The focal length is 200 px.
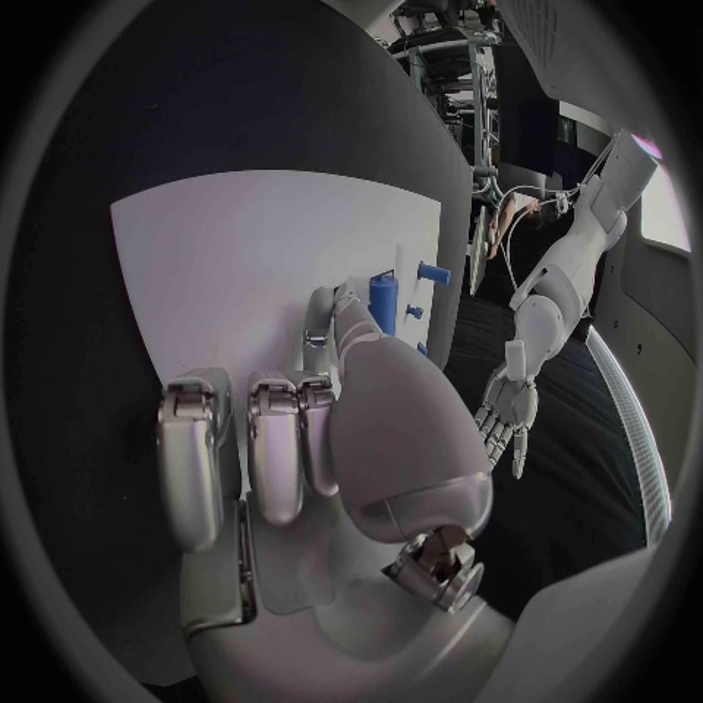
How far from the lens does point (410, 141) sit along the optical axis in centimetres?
18.4

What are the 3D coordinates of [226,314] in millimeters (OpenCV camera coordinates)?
(-65, -16, 94)

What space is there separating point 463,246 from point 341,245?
0.566m

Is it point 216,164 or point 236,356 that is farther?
point 236,356

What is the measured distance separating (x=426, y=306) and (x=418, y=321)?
0.149ft

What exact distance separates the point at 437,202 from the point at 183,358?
366mm

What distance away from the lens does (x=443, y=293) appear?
0.426 metres

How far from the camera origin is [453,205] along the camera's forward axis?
35.9 centimetres

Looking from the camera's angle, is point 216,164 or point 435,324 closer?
point 216,164

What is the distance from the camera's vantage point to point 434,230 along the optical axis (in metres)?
0.282

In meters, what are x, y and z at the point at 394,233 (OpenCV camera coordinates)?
(0.053, -0.102, 0.195)

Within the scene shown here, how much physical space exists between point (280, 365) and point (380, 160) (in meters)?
0.176

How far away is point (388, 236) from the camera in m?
0.189

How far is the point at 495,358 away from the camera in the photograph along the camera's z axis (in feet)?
4.391

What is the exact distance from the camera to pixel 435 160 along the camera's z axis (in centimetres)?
24.6

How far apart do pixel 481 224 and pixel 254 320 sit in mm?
1745

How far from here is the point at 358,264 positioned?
6.44 inches

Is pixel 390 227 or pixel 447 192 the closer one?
pixel 390 227

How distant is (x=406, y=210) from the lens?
0.204 metres

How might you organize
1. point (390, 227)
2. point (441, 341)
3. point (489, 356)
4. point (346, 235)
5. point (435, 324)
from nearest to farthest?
1. point (346, 235)
2. point (390, 227)
3. point (435, 324)
4. point (441, 341)
5. point (489, 356)

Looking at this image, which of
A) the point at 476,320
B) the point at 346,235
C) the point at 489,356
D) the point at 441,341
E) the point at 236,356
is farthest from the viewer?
the point at 476,320

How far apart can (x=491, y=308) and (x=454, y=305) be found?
2074 mm

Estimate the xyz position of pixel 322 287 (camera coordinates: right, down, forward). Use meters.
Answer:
(-0.017, -0.037, 0.140)
